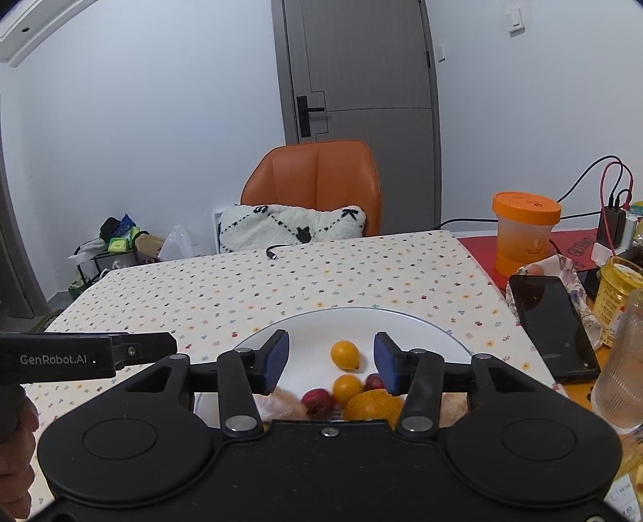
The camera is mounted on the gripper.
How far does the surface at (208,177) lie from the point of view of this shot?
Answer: 164 cm
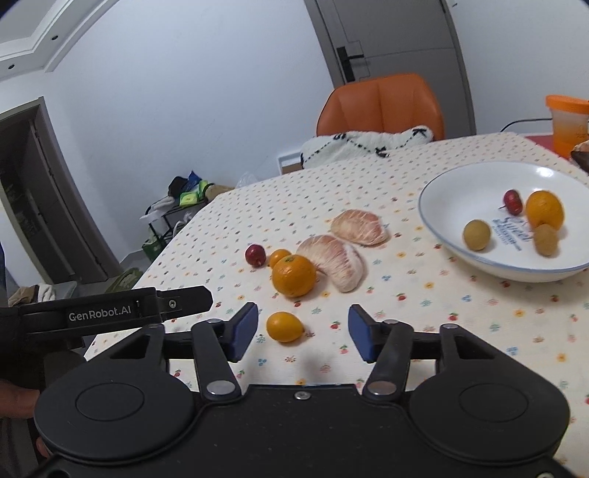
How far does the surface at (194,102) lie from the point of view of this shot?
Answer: 164 cm
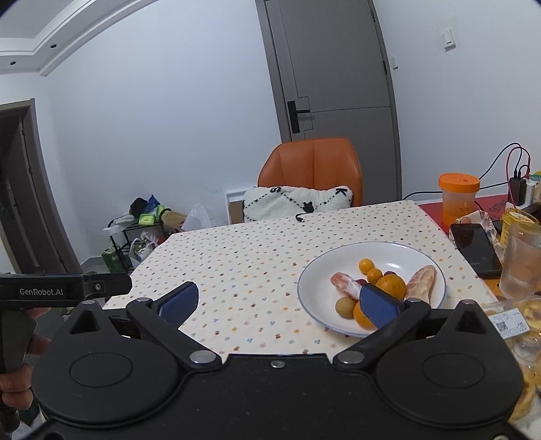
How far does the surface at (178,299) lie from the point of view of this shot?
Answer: 10 cm
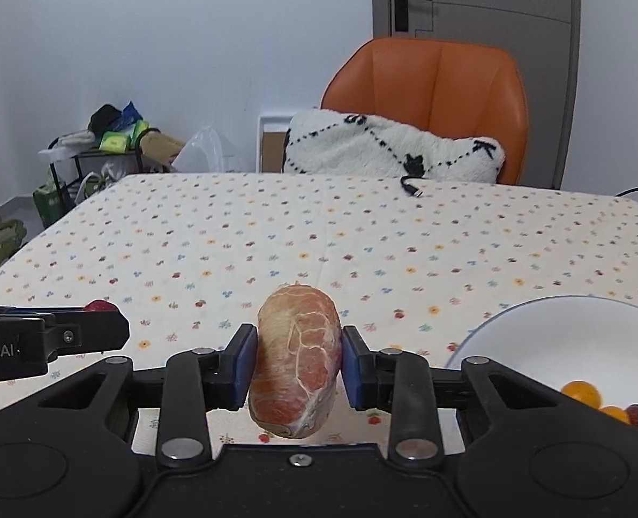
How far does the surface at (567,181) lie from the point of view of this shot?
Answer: 150 cm
